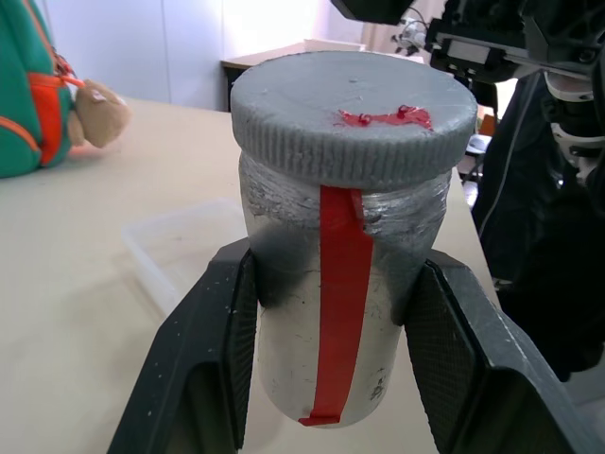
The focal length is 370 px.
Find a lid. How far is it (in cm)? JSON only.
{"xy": [293, 101], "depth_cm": 6.8}
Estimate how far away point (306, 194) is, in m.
0.07
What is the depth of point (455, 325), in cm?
6.5
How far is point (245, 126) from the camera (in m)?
0.07
